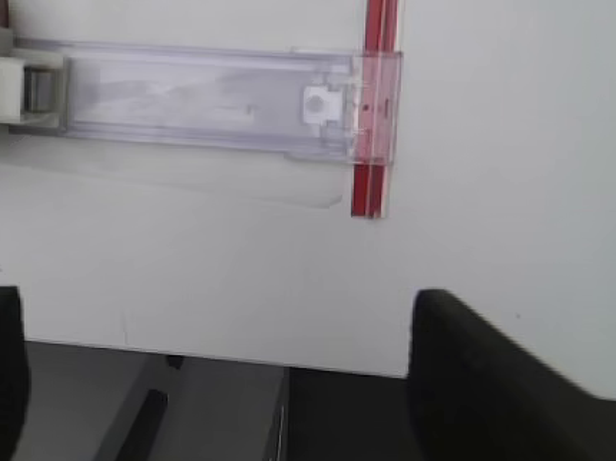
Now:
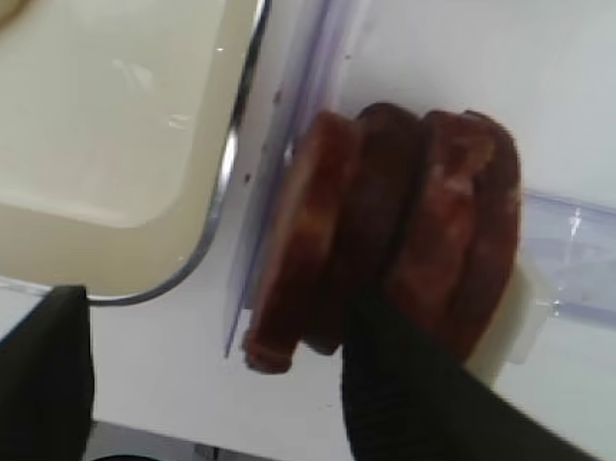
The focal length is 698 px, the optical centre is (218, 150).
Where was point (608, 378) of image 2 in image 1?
[205, 200]
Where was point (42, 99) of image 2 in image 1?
out of view
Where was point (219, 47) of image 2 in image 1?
out of view
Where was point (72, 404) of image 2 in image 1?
on the gripper
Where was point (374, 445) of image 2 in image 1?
on the gripper
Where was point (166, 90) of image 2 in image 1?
out of view
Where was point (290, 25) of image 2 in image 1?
out of view
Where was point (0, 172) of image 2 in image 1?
out of view
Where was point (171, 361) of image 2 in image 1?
out of view
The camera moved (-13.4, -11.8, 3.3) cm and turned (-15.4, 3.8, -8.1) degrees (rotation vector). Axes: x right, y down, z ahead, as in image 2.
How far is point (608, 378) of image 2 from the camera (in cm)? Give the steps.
Same point in image 1: (205, 200)
Lens distortion: small
Without the rotation = (205, 200) rotated by (15.4, -3.8, 8.1) degrees = (164, 5)
Disparity in x = 164 - 608 = -444 px
Pixels from centre = 164 - 218 = -54 px
Depth = (focal length * move right - pixels from centre * move ahead) / disparity = (698 * (-13.4) - (-54) * 3.3) / (-444) = (-9353.2 - (-178.2)) / (-444) = -9175 / (-444) = 20.7 cm
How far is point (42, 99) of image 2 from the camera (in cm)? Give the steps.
Same point in image 1: out of view, so can't triangulate
Depth by eye: about 18.9 cm
